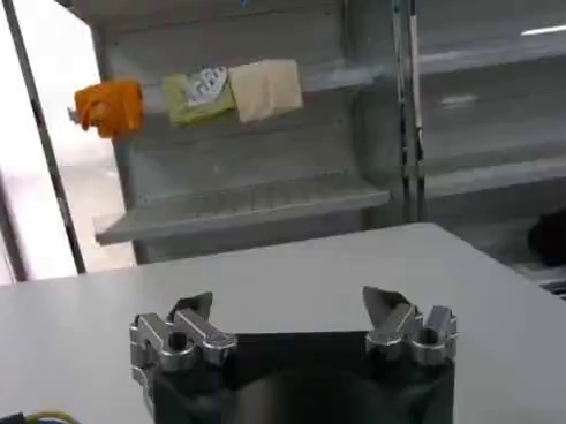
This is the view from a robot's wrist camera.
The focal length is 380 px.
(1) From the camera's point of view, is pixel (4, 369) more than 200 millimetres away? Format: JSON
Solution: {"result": true}
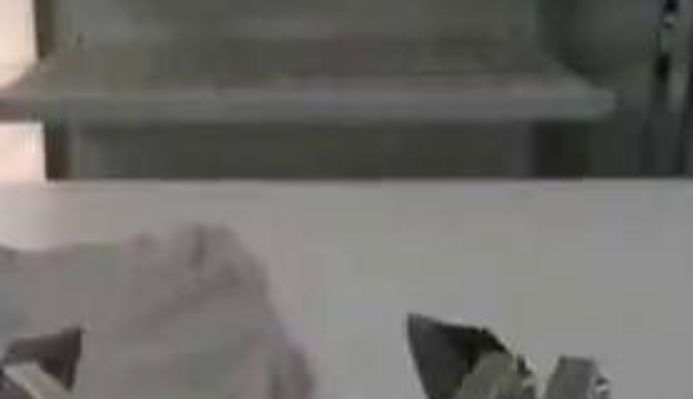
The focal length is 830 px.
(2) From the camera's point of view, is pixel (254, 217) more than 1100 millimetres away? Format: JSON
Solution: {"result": false}
